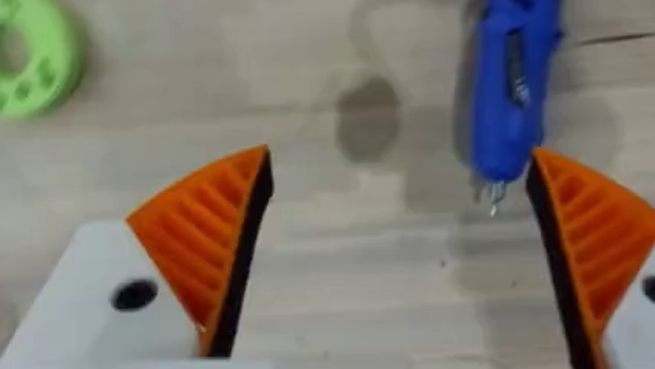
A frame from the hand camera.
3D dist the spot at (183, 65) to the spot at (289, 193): 0.117 metres
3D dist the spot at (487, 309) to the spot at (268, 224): 0.172 metres
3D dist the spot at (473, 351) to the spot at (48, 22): 0.374 metres
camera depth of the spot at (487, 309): 0.412 metres
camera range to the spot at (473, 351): 0.419 metres
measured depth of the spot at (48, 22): 0.387 metres
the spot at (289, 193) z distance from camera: 0.412 metres
